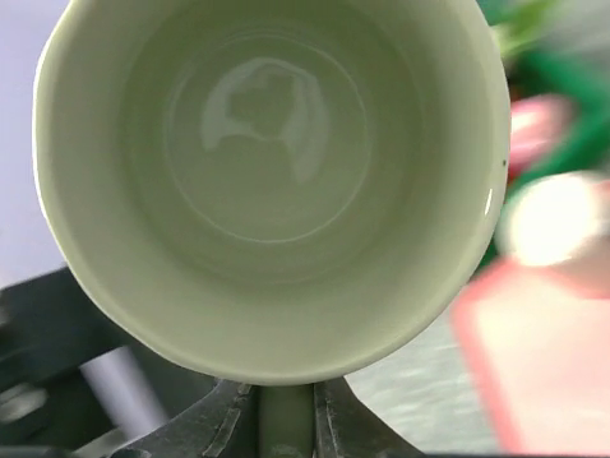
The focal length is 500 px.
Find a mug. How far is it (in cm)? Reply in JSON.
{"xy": [272, 177], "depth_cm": 14.2}
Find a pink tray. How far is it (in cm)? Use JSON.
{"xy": [581, 376], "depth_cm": 43.8}
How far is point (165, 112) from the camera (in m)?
0.13
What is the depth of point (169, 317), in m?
0.11
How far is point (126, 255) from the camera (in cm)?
11.4
